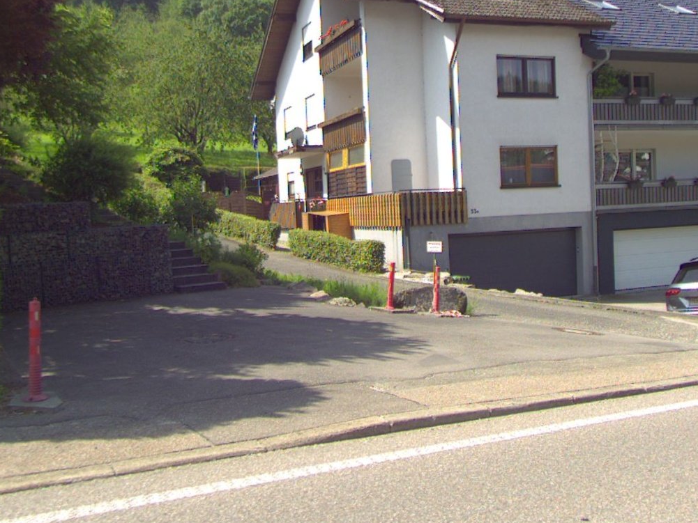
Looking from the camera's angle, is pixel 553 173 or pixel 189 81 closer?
pixel 553 173

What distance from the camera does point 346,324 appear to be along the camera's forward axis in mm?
9388

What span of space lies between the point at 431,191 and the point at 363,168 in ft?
9.11

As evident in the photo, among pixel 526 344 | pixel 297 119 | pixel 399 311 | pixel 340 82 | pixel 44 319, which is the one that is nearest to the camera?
pixel 526 344

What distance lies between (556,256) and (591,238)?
4.22 feet

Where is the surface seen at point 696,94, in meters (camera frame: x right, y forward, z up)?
(12.16, 24.59, 5.66)

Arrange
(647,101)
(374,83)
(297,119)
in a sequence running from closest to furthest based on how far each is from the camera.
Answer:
1. (374,83)
2. (647,101)
3. (297,119)

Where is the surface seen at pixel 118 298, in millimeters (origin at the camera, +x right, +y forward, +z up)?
(-4030, 11835, -619)

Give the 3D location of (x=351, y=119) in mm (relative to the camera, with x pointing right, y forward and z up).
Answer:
(70, 22998, 4627)

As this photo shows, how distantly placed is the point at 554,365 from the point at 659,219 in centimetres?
1989

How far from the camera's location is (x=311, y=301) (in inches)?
457

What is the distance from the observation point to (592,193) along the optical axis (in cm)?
2323

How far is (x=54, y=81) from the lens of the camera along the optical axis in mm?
14617

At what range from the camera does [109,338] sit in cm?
811

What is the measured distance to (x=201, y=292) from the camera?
12.5m

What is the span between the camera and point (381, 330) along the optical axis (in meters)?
9.05

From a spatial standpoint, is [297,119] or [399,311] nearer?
[399,311]

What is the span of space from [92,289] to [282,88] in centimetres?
1951

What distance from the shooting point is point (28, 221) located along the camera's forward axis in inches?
454

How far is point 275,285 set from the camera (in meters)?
13.9

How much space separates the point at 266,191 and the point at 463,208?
15.1 meters

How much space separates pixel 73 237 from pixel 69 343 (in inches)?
187

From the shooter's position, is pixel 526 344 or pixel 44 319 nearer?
pixel 526 344
